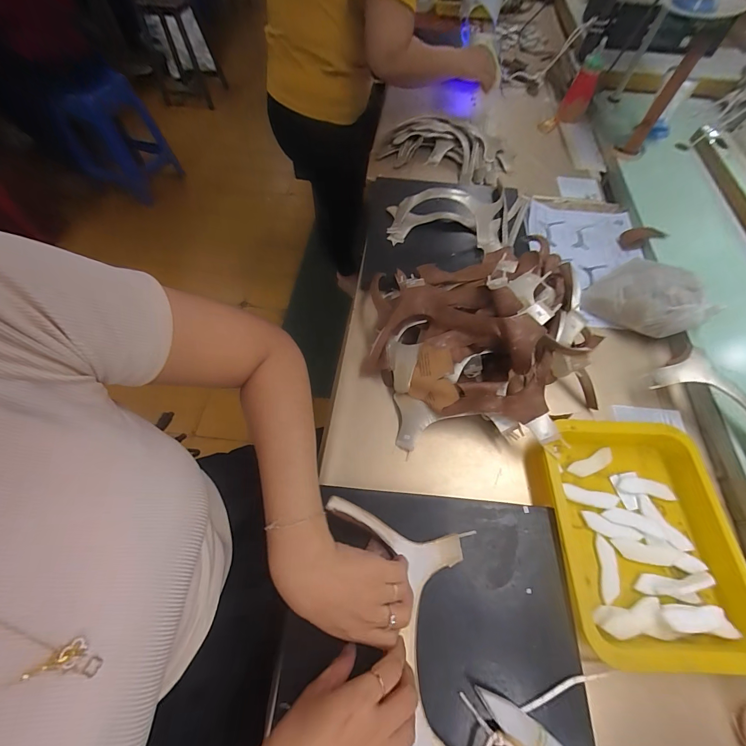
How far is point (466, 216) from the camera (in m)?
0.603
